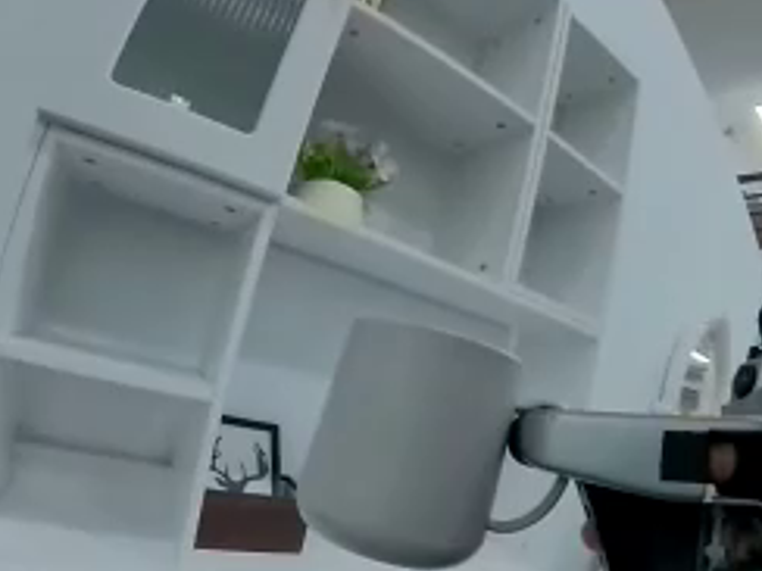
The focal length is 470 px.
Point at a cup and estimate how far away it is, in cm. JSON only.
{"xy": [401, 478], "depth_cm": 18.2}
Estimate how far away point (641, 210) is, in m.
1.366
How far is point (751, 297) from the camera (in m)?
2.019
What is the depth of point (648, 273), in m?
1.411
